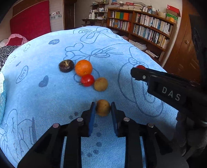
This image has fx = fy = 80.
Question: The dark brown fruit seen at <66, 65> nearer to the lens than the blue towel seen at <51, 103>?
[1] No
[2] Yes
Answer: [1] No

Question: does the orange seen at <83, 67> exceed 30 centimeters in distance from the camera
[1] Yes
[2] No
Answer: [2] No

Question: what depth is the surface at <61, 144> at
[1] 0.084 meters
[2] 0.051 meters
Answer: [2] 0.051 meters

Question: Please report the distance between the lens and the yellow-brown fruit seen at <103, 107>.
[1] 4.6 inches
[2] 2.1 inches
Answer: [1] 4.6 inches

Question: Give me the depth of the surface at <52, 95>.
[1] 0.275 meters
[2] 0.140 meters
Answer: [2] 0.140 meters

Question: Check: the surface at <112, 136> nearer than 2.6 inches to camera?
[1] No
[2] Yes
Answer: [1] No

